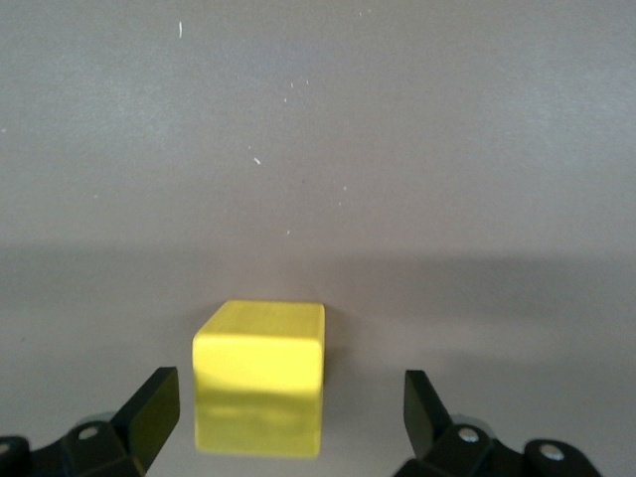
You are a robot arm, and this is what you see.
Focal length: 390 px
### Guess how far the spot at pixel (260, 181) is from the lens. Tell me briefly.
The camera sees the spot at pixel (260, 181) at a depth of 183 mm.

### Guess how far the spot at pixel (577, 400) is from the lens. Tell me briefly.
The camera sees the spot at pixel (577, 400) at a depth of 193 mm.

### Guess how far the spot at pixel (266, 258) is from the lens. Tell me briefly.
The camera sees the spot at pixel (266, 258) at a depth of 188 mm.

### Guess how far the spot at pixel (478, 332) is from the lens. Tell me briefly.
The camera sees the spot at pixel (478, 332) at a depth of 190 mm.

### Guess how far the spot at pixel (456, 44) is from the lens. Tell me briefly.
The camera sees the spot at pixel (456, 44) at a depth of 172 mm.

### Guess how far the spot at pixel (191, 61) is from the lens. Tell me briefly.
The camera sees the spot at pixel (191, 61) at a depth of 176 mm.

